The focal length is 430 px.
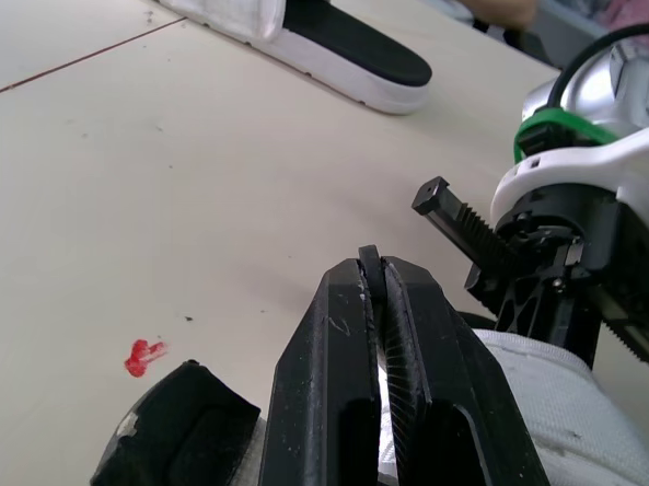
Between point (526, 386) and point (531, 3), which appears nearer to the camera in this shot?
point (526, 386)

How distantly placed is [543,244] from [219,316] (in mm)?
125

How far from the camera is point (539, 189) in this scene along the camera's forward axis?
6.54 inches

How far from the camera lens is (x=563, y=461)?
0.283ft

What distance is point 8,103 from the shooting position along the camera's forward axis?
20.4 centimetres

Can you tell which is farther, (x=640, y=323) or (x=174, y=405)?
(x=640, y=323)

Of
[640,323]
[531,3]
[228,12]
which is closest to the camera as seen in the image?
[640,323]

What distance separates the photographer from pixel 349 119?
29.7cm

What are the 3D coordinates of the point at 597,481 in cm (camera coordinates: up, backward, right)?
(-4.8, -8.5, 5.5)

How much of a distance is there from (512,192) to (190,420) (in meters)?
0.15

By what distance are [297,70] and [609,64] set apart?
20.6 cm

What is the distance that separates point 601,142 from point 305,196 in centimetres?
13.5

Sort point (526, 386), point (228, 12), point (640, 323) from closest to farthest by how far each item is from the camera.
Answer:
point (526, 386), point (640, 323), point (228, 12)

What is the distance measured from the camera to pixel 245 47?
0.32 meters

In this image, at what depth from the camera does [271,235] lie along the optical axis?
202 millimetres

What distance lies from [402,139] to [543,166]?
152 mm

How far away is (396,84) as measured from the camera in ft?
0.99

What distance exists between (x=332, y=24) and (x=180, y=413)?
307 millimetres

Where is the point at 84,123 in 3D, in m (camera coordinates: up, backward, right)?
(0.059, -0.212, -0.118)

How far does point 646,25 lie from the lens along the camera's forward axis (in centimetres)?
17.9

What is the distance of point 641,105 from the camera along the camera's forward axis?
16.8 centimetres

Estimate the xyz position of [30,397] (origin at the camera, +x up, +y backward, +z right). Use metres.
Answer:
(-0.046, -0.129, -0.088)

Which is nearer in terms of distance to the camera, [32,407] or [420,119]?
[32,407]
